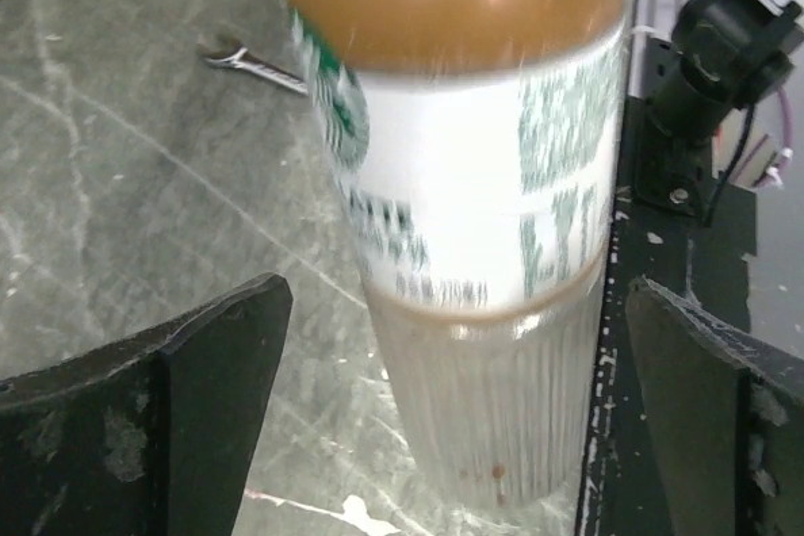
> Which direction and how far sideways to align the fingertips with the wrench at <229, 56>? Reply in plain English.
The lateral move that lines the hand up with the wrench at <229, 56> is 7.7 inches left.
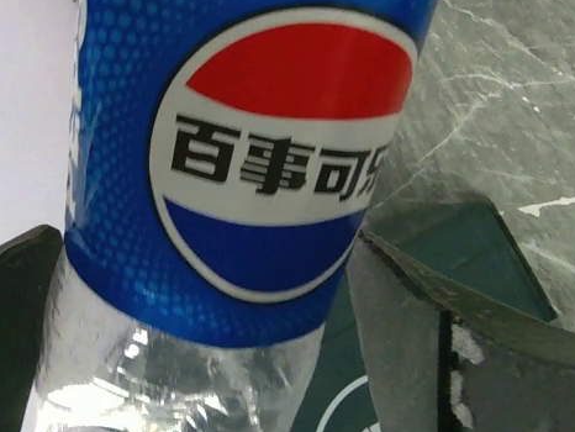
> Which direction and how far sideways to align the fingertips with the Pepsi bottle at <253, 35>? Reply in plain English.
The lateral move that lines the hand up with the Pepsi bottle at <253, 35> is 0.4 inches right.
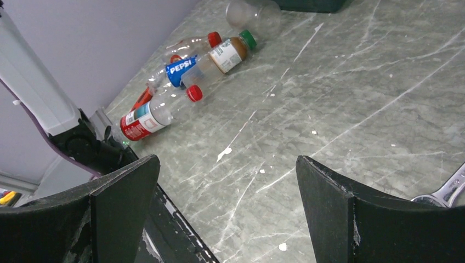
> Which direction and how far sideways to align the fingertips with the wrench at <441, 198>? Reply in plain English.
The lateral move that lines the hand up with the wrench at <441, 198> is 8.3 inches right.
